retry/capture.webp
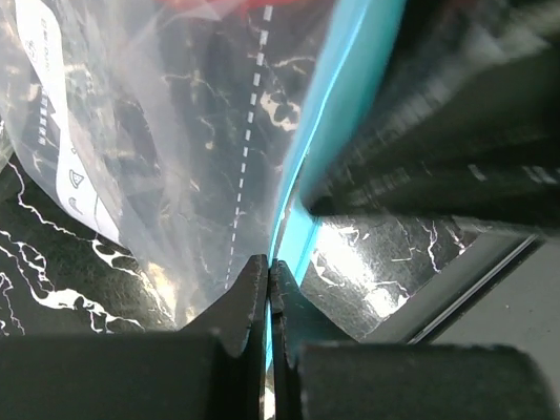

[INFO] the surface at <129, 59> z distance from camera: 30 cm.
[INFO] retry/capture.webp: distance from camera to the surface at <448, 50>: 8 cm.
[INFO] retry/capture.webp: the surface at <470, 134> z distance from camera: 10 cm.
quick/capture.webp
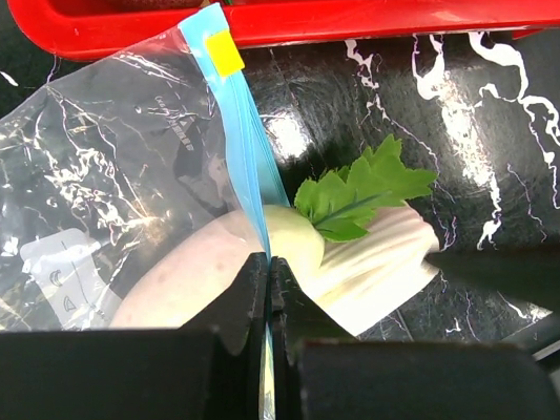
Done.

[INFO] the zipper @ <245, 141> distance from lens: 16 cm.
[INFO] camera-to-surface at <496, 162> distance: 25 cm.
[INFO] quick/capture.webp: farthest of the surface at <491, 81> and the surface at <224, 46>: The surface at <491, 81>.
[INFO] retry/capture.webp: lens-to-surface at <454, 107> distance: 9 cm.
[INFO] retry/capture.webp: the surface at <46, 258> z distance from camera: 30 cm.
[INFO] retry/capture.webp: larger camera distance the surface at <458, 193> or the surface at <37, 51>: The surface at <37, 51>.
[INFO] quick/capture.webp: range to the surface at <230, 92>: 15 cm.
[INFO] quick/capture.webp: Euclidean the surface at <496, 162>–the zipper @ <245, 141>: 17 cm.
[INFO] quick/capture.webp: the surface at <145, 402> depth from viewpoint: 3 cm.
